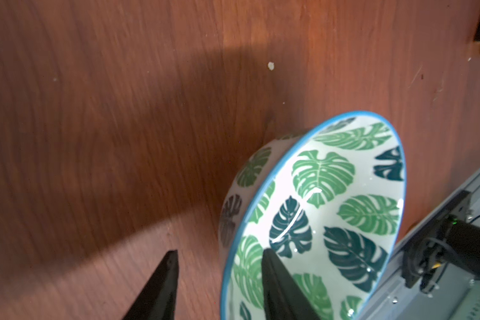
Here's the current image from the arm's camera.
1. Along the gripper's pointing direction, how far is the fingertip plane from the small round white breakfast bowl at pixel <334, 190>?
0.048 m
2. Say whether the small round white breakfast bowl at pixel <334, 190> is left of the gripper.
no
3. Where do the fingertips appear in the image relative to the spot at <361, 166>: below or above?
below
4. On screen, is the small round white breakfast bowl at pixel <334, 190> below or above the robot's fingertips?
above
